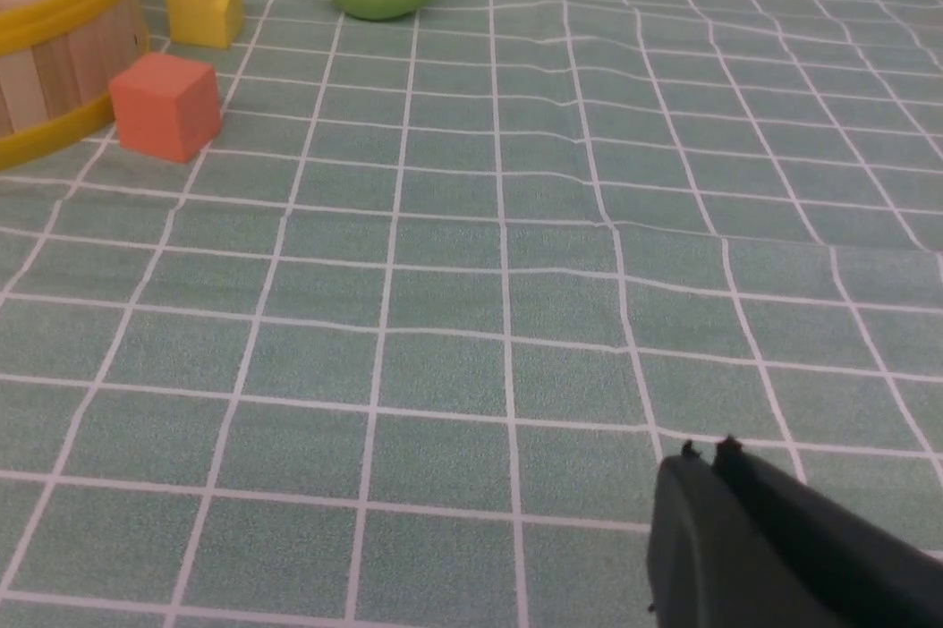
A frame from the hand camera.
> The orange cube at x=165, y=106 width?
a: 8.4 cm
b: 5.3 cm
c: 13.5 cm
d: 21.7 cm
b
> distance from camera to the orange cube at x=165, y=106?
a: 37.0 cm
b: 73.1 cm
a
